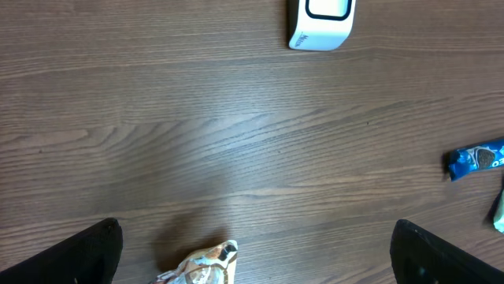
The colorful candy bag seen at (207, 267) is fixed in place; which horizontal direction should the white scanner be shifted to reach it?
left
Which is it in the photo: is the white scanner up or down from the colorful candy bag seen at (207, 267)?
up
